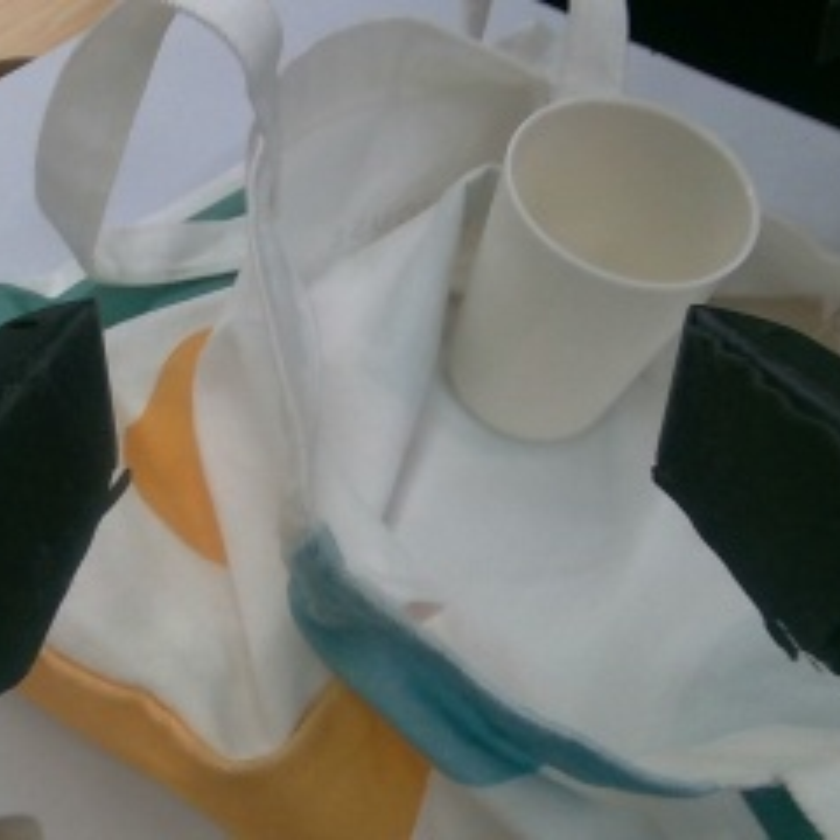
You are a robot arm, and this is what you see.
Operator: Judging by depth from the camera, is the cloth bag at (407, 635) farther or closer than the white cup at (621, 229)?
Robot: closer
Operator: For moving the cloth bag at (407, 635) to the white cup at (621, 229), state the direction in the image: up or down.
Robot: up
Operator: Is the white cup at (621, 229) too wide for a parallel gripper with a 100 mm stroke? Reply YES or NO.
Robot: NO
Operator: Is the white cup at (621, 229) on the right-hand or left-hand side of the cloth bag at (407, 635) in this picture?
Robot: right
